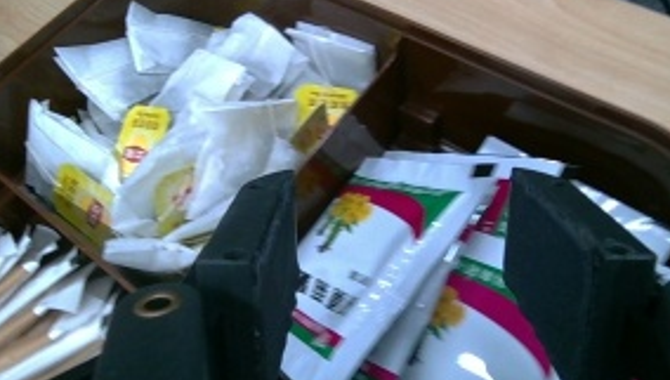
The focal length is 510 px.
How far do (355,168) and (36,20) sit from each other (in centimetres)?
23.1

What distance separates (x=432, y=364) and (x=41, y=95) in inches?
7.36

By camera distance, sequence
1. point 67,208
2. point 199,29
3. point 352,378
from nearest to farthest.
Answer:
point 352,378, point 67,208, point 199,29

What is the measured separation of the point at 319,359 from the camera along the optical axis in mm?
148

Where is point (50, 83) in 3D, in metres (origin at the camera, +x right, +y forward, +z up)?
(-0.118, 0.216, 0.044)

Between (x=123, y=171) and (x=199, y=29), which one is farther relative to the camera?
(x=199, y=29)

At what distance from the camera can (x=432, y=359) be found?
150mm

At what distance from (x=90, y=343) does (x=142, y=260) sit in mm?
29

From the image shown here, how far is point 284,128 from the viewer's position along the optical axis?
0.191 m

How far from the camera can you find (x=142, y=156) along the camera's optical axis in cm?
19.5

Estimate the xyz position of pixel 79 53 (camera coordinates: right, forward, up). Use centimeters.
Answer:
(-10.6, 21.6, 5.7)

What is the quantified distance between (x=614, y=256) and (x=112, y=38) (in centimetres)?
22.1

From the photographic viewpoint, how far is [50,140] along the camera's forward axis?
20.2cm

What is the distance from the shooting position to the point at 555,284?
3.15 inches

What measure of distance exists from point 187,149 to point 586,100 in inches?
5.24

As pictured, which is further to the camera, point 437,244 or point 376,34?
point 376,34

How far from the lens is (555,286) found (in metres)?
0.080

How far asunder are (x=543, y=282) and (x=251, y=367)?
49 millimetres

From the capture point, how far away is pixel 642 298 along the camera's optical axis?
2.69 inches

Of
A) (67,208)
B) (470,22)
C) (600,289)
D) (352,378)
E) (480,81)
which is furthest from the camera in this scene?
(470,22)

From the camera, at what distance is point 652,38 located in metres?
0.238

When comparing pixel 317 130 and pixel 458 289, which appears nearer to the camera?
pixel 458 289

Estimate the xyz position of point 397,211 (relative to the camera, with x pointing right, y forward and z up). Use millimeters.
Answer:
(21, 172, -7)
